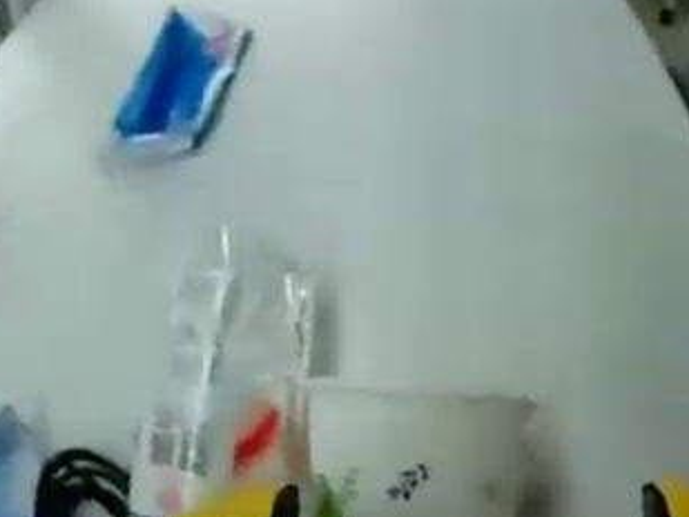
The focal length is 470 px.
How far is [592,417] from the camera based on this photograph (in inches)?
5.84

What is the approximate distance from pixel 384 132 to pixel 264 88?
10.7 centimetres

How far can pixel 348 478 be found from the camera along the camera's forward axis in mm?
111

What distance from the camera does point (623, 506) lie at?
5.07 inches

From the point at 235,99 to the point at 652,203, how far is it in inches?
10.39

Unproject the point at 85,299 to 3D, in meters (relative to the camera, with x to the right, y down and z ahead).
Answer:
(-0.167, 0.022, 0.269)

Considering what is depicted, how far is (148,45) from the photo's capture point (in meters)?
0.42

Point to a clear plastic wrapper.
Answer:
[237, 337]

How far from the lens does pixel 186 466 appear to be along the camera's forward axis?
5.39 inches

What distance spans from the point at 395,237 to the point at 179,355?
0.11 meters

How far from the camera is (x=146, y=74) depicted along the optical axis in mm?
305

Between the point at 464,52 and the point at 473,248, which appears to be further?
the point at 464,52

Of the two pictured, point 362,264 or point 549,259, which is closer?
point 549,259

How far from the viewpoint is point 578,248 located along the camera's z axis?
0.18m

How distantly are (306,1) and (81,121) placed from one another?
235mm

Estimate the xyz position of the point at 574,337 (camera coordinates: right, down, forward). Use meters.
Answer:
(0.088, 0.030, 0.165)

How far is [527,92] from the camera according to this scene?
0.23 m

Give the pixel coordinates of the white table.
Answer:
(471, 145)

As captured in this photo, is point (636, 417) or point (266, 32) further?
point (266, 32)
